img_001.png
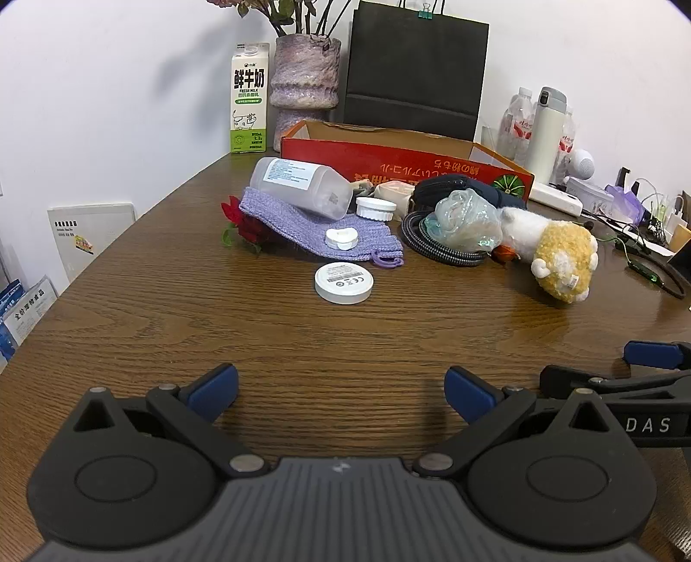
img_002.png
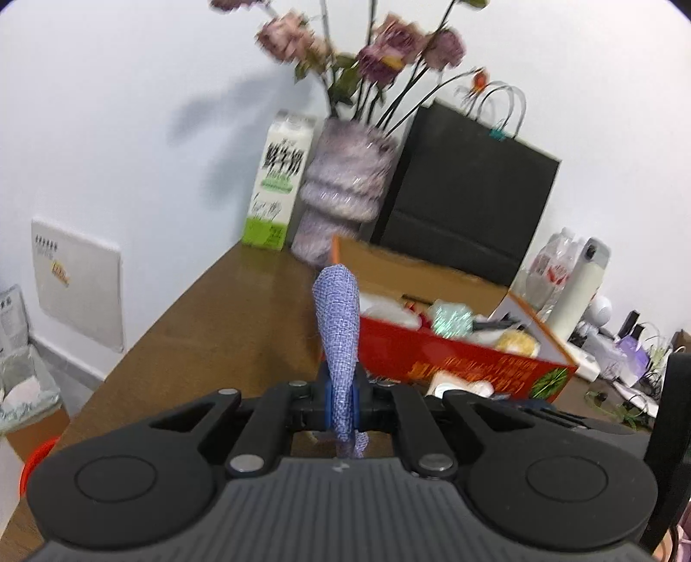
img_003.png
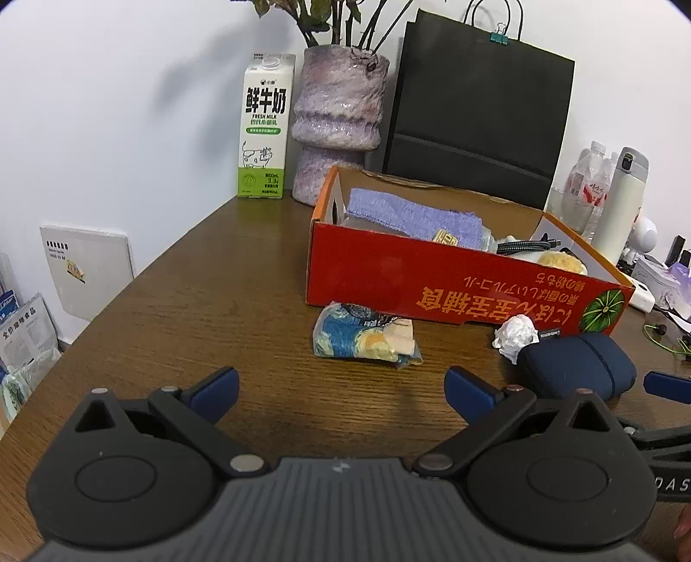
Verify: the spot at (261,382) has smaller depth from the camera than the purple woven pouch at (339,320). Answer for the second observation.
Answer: no
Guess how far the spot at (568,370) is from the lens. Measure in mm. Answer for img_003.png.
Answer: about 177 millimetres
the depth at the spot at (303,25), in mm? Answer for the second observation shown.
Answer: about 305 millimetres
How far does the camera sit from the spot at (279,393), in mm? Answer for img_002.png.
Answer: about 95 millimetres
